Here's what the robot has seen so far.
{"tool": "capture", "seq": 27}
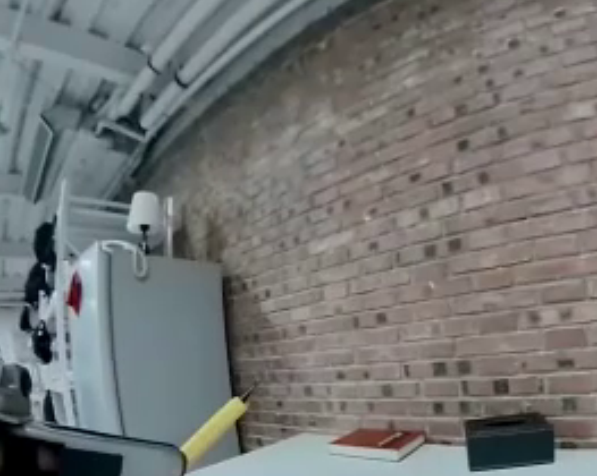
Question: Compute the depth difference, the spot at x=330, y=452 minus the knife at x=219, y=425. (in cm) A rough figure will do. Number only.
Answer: 67

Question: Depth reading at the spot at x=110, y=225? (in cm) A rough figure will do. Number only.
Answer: 217

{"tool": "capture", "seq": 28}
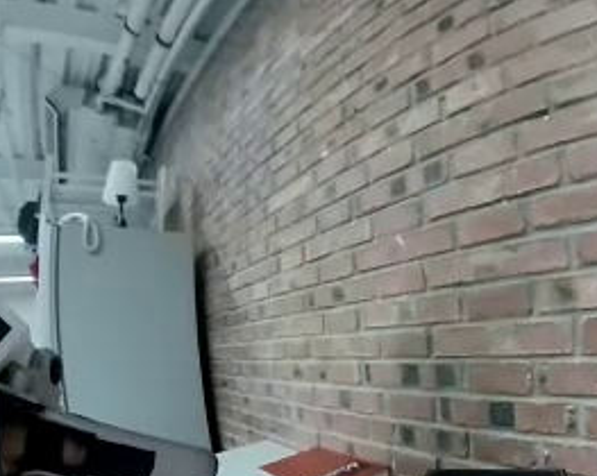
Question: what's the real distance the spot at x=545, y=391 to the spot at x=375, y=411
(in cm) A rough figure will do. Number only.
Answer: 35

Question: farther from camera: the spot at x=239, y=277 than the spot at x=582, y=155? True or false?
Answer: True

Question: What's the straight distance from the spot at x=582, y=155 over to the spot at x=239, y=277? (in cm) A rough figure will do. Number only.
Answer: 100

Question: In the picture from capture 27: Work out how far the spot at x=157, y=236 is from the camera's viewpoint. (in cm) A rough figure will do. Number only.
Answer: 201

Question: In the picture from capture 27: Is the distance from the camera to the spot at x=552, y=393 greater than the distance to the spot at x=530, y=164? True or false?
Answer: False

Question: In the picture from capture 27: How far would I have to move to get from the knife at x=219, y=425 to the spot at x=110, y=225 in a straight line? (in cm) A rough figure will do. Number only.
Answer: 225

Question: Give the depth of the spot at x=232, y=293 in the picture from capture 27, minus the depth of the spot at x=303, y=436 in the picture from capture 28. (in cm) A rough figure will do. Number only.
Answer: 80

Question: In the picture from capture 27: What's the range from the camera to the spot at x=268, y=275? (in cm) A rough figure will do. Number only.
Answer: 143

